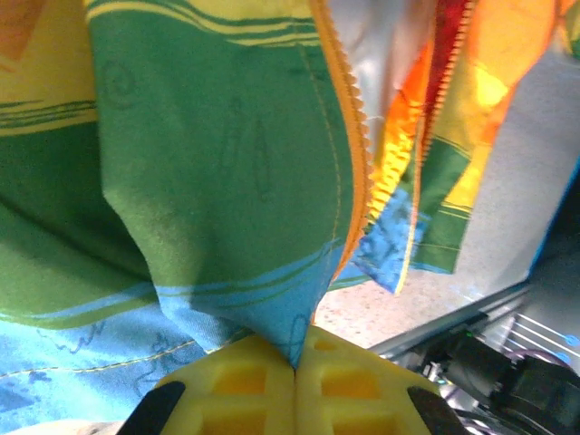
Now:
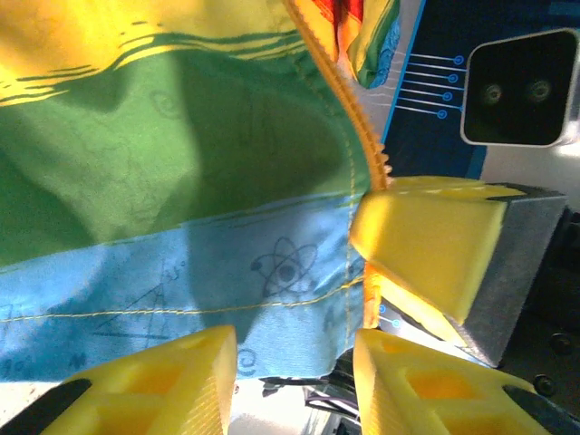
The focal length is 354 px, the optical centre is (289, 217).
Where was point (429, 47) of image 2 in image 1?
out of view
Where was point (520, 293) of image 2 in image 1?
out of view
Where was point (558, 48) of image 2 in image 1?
moved
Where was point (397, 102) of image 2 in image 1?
out of view
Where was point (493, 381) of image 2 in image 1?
on the gripper
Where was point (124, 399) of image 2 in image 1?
on the gripper
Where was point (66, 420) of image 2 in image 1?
on the gripper
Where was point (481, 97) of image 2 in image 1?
moved
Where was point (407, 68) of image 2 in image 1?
out of view
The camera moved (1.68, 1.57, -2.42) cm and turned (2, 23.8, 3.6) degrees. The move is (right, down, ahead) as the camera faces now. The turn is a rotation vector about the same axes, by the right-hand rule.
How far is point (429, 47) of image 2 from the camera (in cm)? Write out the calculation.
In image 1: out of view, so can't triangulate
Depth ≈ 72.8 cm
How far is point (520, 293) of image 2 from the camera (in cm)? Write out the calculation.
In image 1: out of view, so can't triangulate
Depth ≈ 10.9 cm
